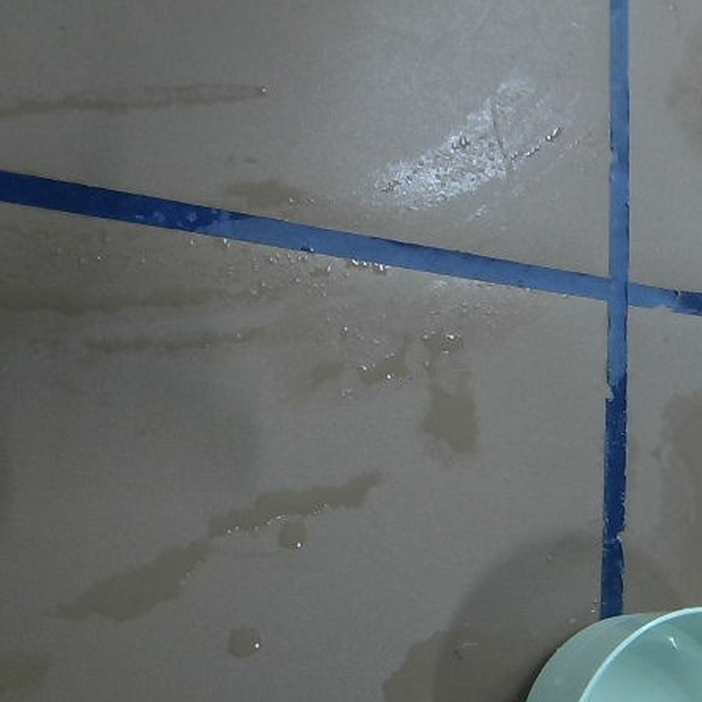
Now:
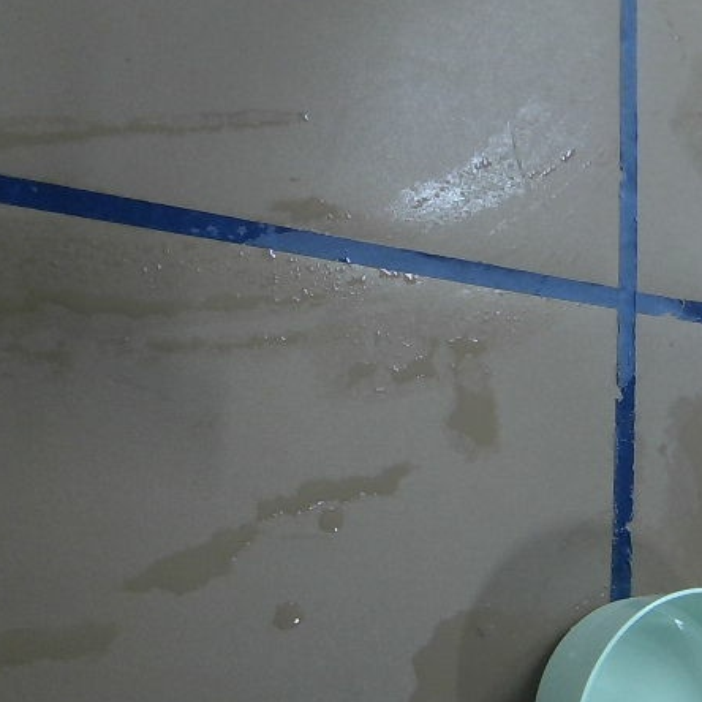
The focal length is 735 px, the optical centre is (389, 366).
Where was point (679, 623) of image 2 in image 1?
[675, 643]
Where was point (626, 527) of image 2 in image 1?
[618, 537]
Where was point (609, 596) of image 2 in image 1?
[599, 613]
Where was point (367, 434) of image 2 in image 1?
[332, 440]
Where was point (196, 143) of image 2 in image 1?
[140, 120]
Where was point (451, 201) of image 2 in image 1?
[425, 184]
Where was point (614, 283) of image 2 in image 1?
[604, 273]
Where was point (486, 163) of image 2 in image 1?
[464, 143]
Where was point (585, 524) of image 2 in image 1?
[573, 535]
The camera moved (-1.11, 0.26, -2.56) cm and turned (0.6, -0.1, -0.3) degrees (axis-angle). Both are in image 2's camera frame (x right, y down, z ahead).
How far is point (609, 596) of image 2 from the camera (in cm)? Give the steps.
In image 1: (599, 613)
Lens distortion: small
With the camera's turn undone = (599, 613) rotated by (-0.6, 0.1, 0.3) degrees = (600, 623)
Shift in y = 623 - 596 = 27 px
Pixels from centre = 623 - 366 = 257 px
Depth = (focal length × move down - pixels from centre × move ahead) / shift = (735 × 0.26 - 257 × (-2.56)) / 27 = (191.1 - (-657.92)) / 27 = 849.02 / 27 = 31.4 cm
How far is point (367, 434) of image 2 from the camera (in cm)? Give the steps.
In image 1: (332, 440)
Lens distortion: small
With the camera's turn undone = (332, 440) rotated by (-0.6, 0.1, 0.3) degrees = (333, 447)
Shift in x = 333 - 367 = -34 px
Pixels from centre = 333 - 389 = -56 px
Depth = (focal length × move right - pixels from centre × move ahead) / shift = (735 × (-1.11) - (-56) × (-2.56)) / (-34) = (-815.85 - 143.36) / (-34) = -959.21 / (-34) = 28.2 cm
